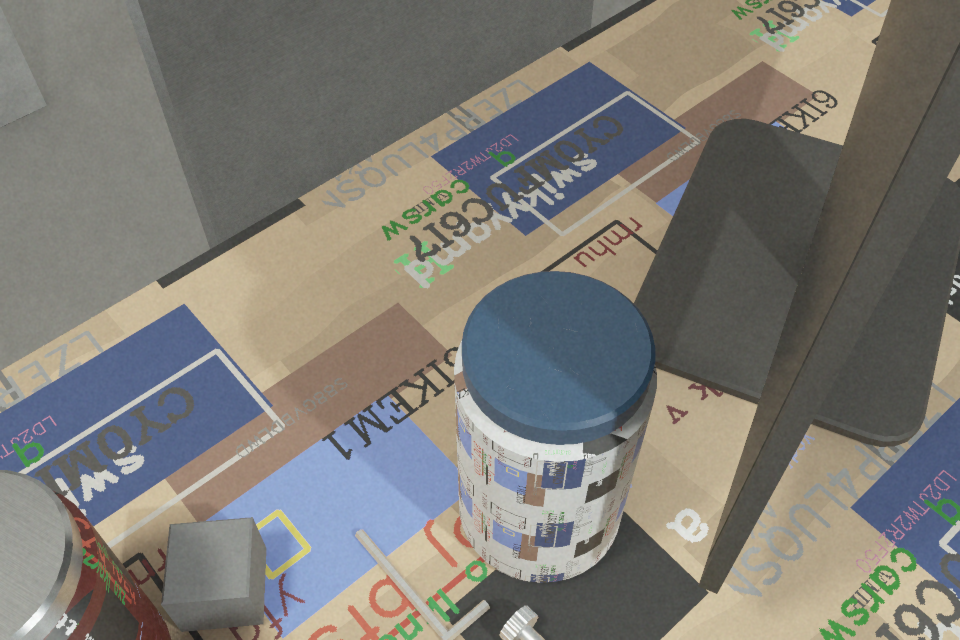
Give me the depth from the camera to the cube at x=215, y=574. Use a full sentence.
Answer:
The cube at x=215, y=574 appears at a camera distance of 437 millimetres.
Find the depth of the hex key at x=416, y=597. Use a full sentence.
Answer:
The picture puts the hex key at x=416, y=597 at a depth of 466 millimetres.
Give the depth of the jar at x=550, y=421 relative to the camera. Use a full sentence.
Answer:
Looking through the camera, the jar at x=550, y=421 is about 356 millimetres away.
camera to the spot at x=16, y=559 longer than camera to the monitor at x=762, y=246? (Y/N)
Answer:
N
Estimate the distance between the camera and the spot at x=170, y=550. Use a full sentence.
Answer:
The distance from the camera to the spot at x=170, y=550 comes out to 443 millimetres.
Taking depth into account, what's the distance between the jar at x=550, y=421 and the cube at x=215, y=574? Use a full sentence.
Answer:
The distance of the jar at x=550, y=421 from the cube at x=215, y=574 is about 185 millimetres.
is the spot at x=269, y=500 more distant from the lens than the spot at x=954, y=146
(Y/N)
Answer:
Y
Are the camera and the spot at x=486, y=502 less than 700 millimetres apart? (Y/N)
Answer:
Y
